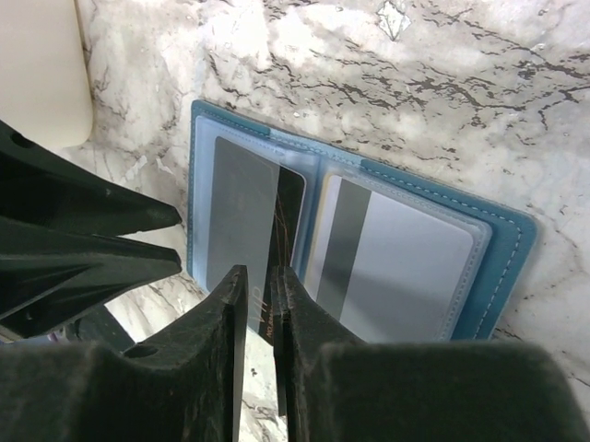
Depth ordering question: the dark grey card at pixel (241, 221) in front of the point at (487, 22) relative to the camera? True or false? False.
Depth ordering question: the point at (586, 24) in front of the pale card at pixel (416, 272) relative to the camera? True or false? True.
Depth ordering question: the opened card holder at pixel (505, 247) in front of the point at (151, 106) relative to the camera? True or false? True.
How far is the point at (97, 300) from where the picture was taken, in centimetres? 18.7 centimetres.
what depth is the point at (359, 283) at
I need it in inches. 5.9 inches.
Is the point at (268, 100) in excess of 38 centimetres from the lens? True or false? False.
